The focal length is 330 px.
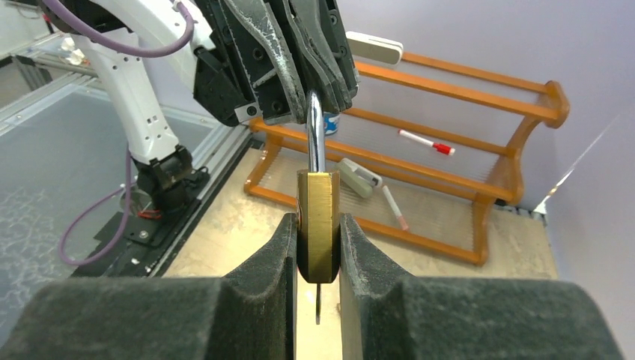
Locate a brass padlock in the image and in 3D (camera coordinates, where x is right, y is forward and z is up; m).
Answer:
[317, 217], at (-0.002, 0.124, -0.012)

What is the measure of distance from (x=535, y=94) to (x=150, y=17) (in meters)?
0.57

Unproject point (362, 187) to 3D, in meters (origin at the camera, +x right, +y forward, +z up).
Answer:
(0.082, 0.696, -0.004)

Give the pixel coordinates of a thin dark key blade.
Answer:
(317, 304)

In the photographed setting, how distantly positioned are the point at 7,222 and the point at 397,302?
0.79m

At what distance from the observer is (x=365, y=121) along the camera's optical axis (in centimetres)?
66.8

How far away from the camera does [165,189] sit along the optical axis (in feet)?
1.86

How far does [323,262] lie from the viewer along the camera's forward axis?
0.12 meters

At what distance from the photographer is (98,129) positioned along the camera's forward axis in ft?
2.57

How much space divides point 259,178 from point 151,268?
10.70 inches

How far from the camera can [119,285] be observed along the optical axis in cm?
3.4

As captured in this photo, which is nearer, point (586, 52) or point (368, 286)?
point (368, 286)

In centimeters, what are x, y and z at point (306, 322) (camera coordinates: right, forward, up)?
(-2.7, 52.0, -22.0)

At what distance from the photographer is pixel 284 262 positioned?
0.09 meters

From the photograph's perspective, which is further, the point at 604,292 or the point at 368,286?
the point at 604,292

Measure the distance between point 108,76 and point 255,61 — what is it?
364mm

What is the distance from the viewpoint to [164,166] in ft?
1.75

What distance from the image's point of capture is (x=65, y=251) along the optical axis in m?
0.55

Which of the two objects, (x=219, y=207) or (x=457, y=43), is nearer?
(x=457, y=43)
